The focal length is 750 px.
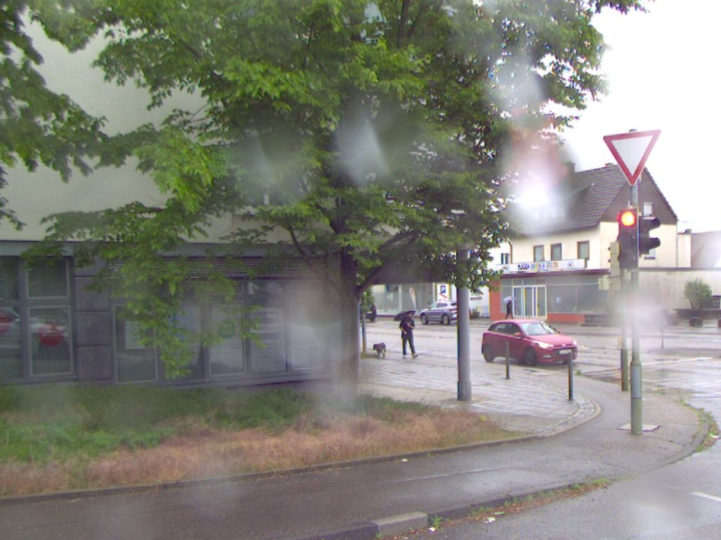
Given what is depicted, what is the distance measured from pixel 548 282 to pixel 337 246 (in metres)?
43.3

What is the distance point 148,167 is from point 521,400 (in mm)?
9171

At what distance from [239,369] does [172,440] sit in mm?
5433

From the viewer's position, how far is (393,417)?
9386 mm

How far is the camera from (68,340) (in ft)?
38.0

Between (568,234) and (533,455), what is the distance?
45.8m

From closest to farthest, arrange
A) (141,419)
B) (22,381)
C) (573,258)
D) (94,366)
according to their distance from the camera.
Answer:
(141,419) → (22,381) → (94,366) → (573,258)

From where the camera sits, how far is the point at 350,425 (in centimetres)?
836

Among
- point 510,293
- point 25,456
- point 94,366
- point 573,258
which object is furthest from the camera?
point 510,293

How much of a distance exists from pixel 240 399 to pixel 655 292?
43.2 metres

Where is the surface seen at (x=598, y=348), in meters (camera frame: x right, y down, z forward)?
(8.80, 2.77, 26.90)

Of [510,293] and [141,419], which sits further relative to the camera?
[510,293]

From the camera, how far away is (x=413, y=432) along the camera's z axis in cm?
848

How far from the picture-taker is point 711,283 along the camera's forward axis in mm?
50591

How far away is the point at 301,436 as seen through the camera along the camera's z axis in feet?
24.7

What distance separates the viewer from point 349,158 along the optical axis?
8222 millimetres

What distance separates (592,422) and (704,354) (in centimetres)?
1437

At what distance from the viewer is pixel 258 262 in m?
10.5

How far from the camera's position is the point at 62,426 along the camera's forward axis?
24.2ft

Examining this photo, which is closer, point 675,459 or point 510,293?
point 675,459

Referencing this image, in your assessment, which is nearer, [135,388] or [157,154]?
[157,154]

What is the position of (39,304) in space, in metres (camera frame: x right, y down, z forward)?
(-4.74, 0.51, 11.61)

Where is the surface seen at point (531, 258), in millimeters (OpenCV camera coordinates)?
(11903, -800, 51489)
